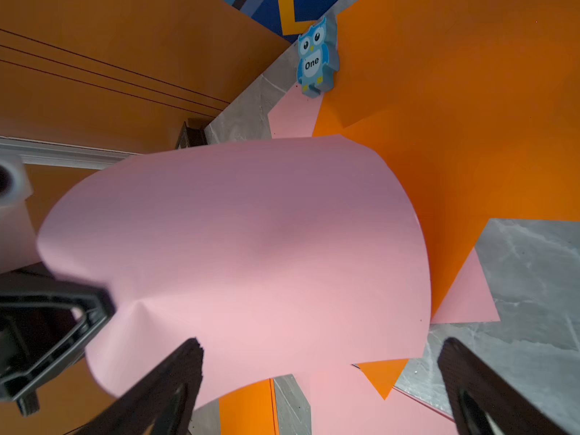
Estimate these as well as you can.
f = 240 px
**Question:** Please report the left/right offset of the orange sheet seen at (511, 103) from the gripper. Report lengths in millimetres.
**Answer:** 133 to the right

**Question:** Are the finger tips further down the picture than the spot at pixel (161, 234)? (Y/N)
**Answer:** Y.

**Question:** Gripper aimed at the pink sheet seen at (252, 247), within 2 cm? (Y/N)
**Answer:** N.

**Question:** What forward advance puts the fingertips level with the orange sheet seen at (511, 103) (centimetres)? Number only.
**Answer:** 12.5

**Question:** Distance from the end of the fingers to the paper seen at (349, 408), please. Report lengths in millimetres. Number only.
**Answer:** 235

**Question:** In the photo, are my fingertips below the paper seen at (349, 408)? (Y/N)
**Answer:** N.

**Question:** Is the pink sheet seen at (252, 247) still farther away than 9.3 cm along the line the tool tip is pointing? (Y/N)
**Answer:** N.

